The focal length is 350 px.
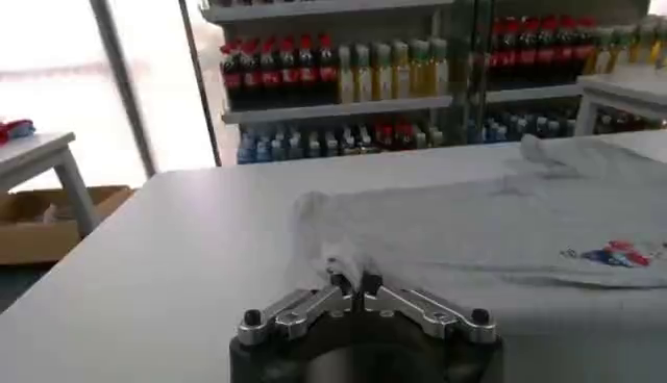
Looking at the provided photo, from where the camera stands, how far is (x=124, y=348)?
0.273m

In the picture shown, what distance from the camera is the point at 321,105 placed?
50.74 inches

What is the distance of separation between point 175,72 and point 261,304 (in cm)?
188.5

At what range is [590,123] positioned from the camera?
46.94 inches

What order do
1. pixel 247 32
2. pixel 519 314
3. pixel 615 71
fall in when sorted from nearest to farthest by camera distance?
pixel 519 314 → pixel 615 71 → pixel 247 32

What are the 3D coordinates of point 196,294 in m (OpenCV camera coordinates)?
(-0.130, 0.093, 0.324)

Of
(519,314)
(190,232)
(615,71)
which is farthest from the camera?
(615,71)

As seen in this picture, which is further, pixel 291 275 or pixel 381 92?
pixel 381 92

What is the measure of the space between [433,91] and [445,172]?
2.935 ft

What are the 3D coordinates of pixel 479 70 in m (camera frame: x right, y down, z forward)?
(0.500, -0.433, 1.177)

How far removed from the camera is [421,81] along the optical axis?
1315 millimetres

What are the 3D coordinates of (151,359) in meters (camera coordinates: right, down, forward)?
(-0.141, 0.126, 0.262)

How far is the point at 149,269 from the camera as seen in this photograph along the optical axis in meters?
0.364

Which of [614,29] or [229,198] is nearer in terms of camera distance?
[229,198]

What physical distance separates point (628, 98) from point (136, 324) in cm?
131.3

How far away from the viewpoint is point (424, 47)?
1.263m

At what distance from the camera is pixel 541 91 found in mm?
1314

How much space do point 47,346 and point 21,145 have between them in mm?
849

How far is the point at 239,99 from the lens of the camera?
4.324 ft

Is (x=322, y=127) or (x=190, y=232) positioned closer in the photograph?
(x=190, y=232)

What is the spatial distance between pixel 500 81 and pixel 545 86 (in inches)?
6.48

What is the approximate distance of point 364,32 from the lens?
1516 millimetres

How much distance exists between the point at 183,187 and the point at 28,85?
2.037 metres
